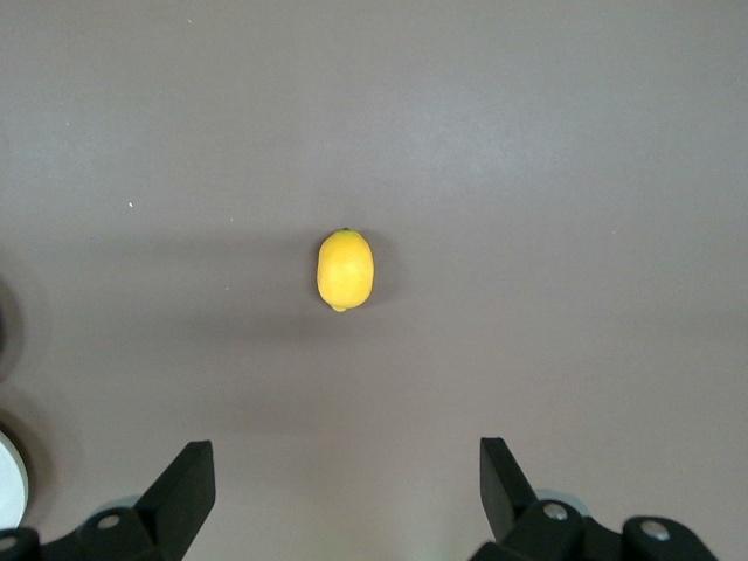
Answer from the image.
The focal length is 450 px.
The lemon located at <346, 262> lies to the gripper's left.
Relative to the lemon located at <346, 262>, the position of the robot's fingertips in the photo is lower.
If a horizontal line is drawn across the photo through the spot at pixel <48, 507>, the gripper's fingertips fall above it.
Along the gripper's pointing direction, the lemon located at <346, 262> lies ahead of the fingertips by 0.311 m.
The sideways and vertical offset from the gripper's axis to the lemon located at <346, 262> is 0.018 m to the left and 0.045 m up.
